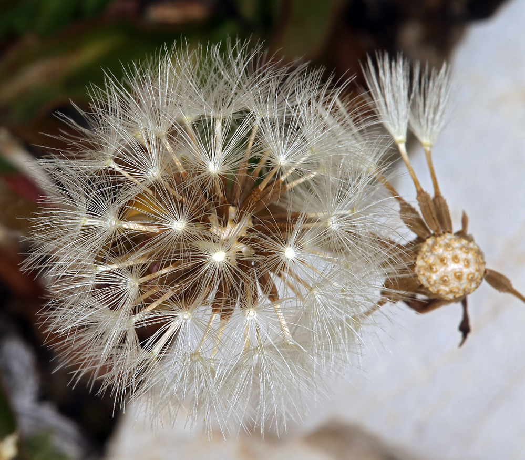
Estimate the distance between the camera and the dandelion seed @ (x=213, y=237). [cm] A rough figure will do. roughly 5 cm
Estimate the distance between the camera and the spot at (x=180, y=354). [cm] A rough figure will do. roughly 6 cm
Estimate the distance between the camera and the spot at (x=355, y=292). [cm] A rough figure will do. roughly 6 cm
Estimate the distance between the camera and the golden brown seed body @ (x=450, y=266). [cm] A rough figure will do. roughly 6 cm
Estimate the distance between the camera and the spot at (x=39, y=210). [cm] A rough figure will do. roughly 7 cm
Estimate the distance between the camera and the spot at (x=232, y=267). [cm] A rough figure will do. roughly 5 cm
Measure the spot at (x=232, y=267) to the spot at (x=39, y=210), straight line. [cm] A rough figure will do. roughly 3 cm
